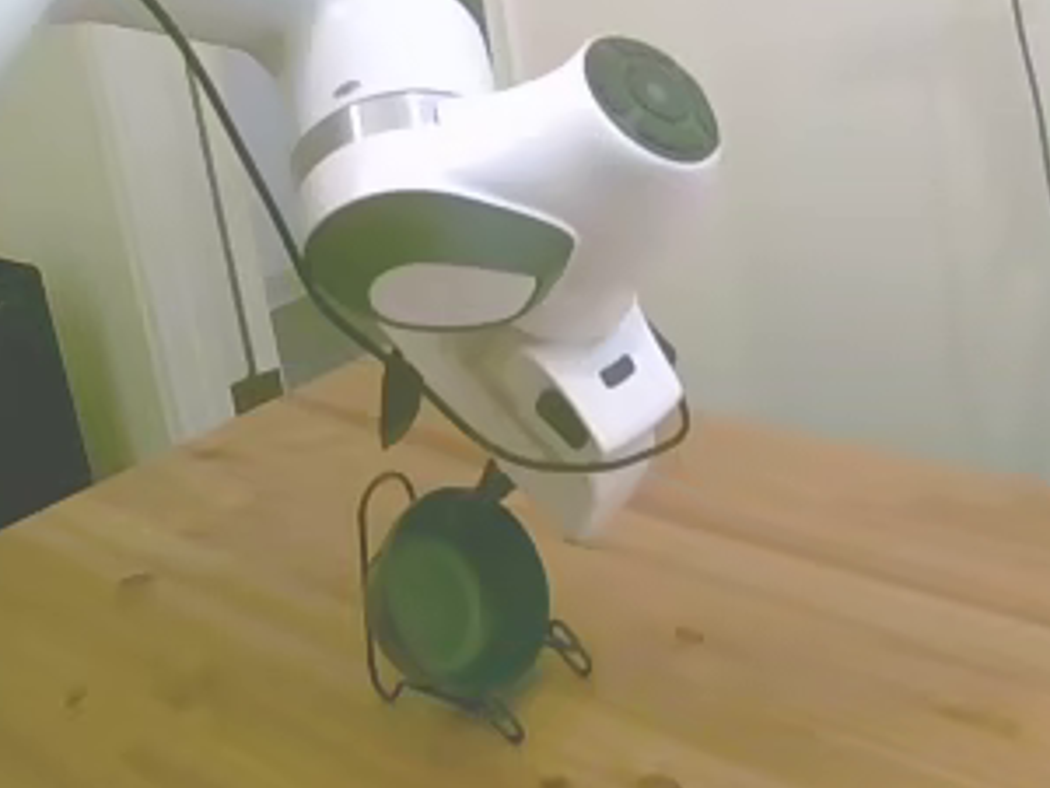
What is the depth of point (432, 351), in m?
0.725
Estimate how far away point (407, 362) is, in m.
0.759
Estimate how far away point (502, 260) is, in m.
0.549
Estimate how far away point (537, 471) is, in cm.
70.1
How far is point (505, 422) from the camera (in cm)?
70.4
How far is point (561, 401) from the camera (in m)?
0.639
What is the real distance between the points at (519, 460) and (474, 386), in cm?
4.4
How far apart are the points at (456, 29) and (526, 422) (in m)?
0.213
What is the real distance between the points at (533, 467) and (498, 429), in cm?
2.7
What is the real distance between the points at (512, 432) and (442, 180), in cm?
21.0
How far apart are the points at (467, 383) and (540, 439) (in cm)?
5.1
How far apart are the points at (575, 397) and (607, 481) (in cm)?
5.2
